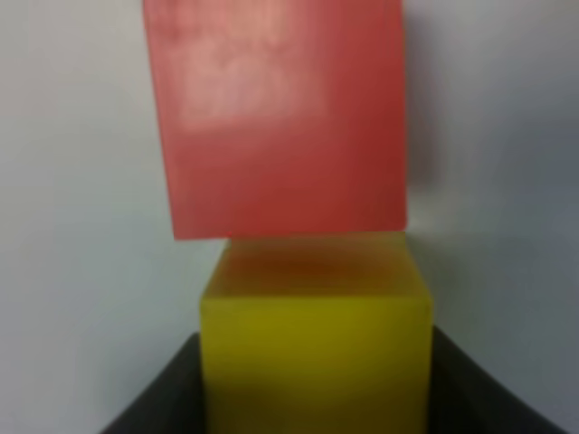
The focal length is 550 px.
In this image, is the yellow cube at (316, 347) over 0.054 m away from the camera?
yep
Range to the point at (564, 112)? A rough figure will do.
0.13 m
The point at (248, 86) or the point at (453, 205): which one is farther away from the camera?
the point at (453, 205)
